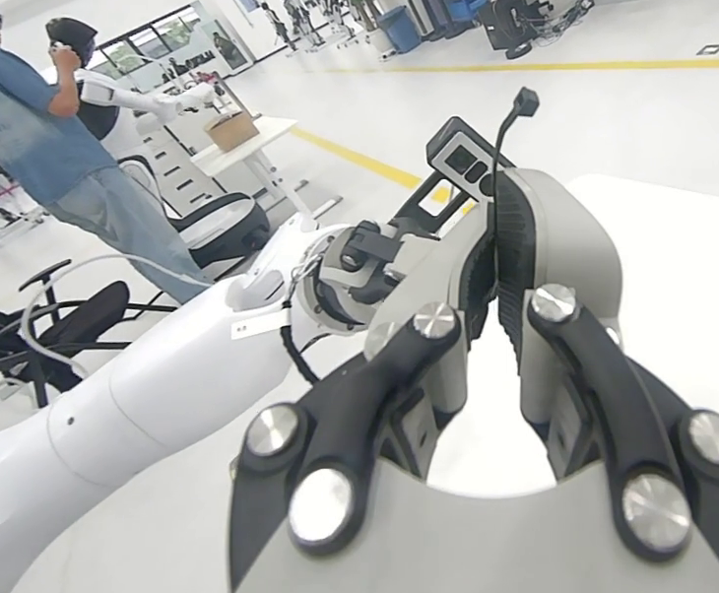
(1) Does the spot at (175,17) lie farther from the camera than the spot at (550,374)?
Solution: yes
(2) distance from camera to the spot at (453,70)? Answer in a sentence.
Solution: The distance between the camera and the spot at (453,70) comes out to 3.83 m.
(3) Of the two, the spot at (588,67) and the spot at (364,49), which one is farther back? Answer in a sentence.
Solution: In terms of distance to the camera, between the spot at (588,67) and the spot at (364,49) the larger belongs to the spot at (364,49).
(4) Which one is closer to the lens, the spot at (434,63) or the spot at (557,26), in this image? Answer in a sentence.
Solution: Of the spot at (434,63) and the spot at (557,26), the one in front from the camera's view is the spot at (557,26).
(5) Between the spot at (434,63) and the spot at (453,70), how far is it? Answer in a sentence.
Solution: The straight-line distance between the spot at (453,70) and the spot at (434,63) is 0.49 m.
